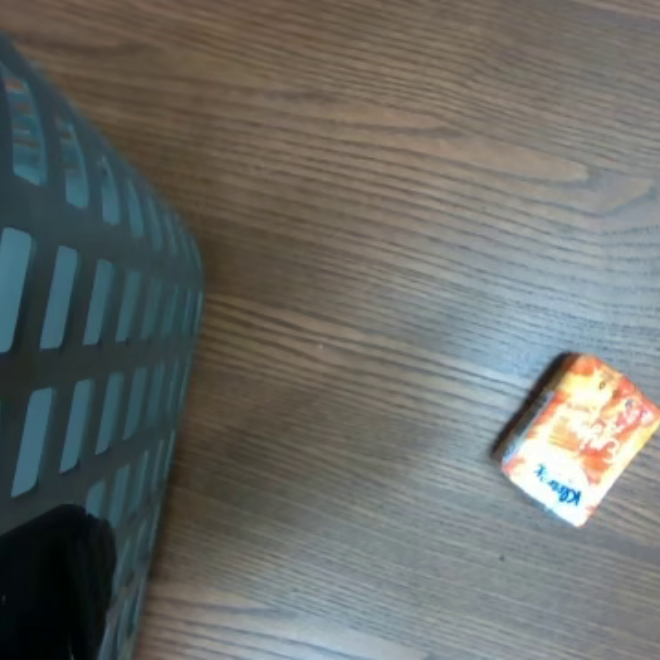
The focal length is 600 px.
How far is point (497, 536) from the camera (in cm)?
33.0
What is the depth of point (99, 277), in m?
0.174
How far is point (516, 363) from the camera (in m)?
0.330
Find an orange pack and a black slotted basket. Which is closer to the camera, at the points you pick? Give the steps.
Orange pack: at (583, 429), depth ≈ 30.3 cm
Black slotted basket: at (0, 268), depth ≈ 12.0 cm
Depths: 12.0 < 30.3
Answer: black slotted basket
